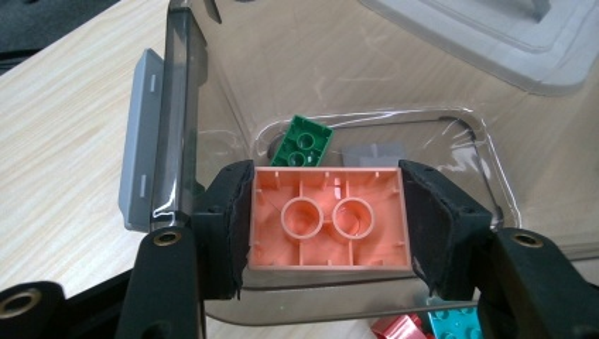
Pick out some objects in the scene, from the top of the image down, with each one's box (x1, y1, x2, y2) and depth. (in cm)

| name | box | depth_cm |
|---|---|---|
| clear plastic container | [194, 0, 599, 325] | 28.5 |
| teal toy brick | [271, 116, 333, 167] | 22.8 |

